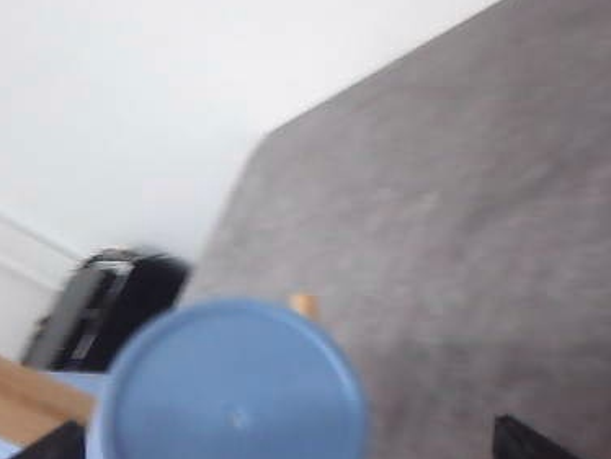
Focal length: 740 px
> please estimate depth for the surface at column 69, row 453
0.113m
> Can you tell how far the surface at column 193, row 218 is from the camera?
1.352m
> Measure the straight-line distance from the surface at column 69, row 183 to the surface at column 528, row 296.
1.145m
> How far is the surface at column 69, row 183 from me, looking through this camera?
1.426m
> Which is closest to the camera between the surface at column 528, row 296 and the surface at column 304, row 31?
the surface at column 528, row 296
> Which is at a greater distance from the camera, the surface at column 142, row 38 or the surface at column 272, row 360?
the surface at column 142, row 38
